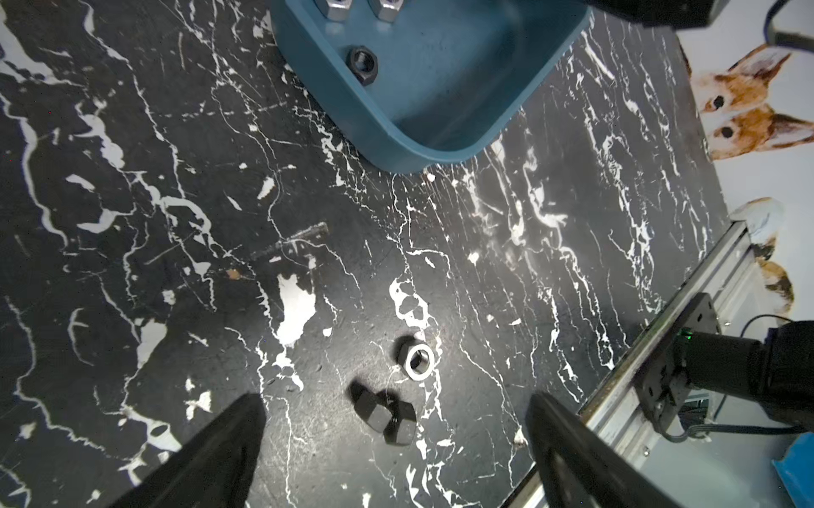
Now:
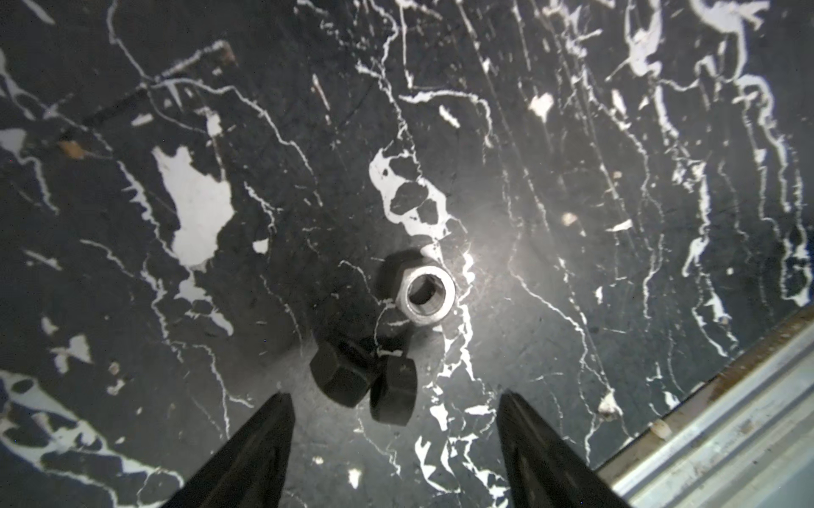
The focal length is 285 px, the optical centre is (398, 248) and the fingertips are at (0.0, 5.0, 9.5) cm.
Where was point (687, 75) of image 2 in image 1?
[538, 245]
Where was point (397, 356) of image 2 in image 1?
[403, 401]
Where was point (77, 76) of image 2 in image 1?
[246, 236]
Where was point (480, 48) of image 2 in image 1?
[444, 230]
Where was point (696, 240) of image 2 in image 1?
[553, 330]
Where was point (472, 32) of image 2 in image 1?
[441, 223]
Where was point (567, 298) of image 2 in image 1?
[492, 365]
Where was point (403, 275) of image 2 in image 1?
[408, 350]
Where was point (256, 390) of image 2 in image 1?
[311, 431]
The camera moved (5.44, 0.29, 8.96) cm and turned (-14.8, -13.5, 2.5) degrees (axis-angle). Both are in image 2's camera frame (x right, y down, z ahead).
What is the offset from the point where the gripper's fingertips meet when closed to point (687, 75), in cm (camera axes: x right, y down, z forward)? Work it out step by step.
Same point in image 1: (538, 245)
Lens distortion: small, but non-square pixels can throw off triangulation
Estimated depth ~ 13.5 cm
Right of the camera ~ 13.8 cm
Down from the camera ~ -7.7 cm
From the fingertips = (right, down, depth) - fingertips = (13.8, -7.7, 13.5) - (0.0, 5.0, 9.5) = (13.8, -12.7, 4.0) cm
Is that point where the fingertips would close? no
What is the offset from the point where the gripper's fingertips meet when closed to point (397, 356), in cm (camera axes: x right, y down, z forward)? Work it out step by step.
Same point in image 1: (403, 401)
Lens distortion: small
Without the rotation = (403, 401) rotated by (14.8, 13.5, -2.5) degrees = (473, 317)
Shift in x = 473 - 397 = 76 px
Pixels from centre = 473 - 398 = 75 px
Depth = (focal length * move right - pixels from centre * move ahead) / shift = (285 * 5.44 - 75 * 8.96) / 76 = (1550.4 - 672) / 76 = 878.4 / 76 = 11.6 cm
Right of the camera ~ -0.1 cm
Down from the camera ~ 4.1 cm
From the fingertips = (right, down, depth) - fingertips = (-0.1, 4.1, 11.6) - (0.0, 5.0, 9.5) = (-0.1, -0.9, 2.1) cm
Is that point where the fingertips would close? no
